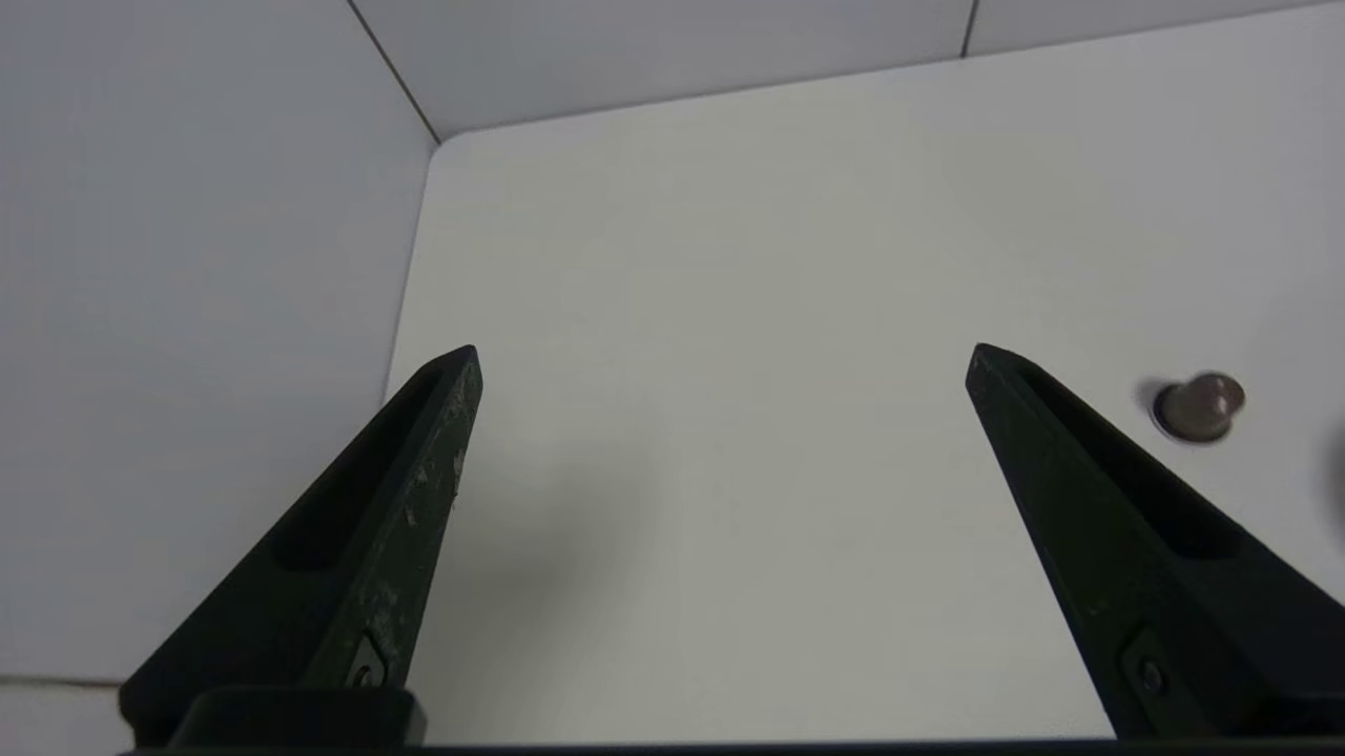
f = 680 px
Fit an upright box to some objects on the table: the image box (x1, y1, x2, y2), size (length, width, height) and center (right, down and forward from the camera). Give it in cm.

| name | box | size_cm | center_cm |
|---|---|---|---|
| brown metal knob | [1153, 373, 1245, 443] | [2.7, 2.3, 3.1] | [25.8, 1.6, 33.2] |

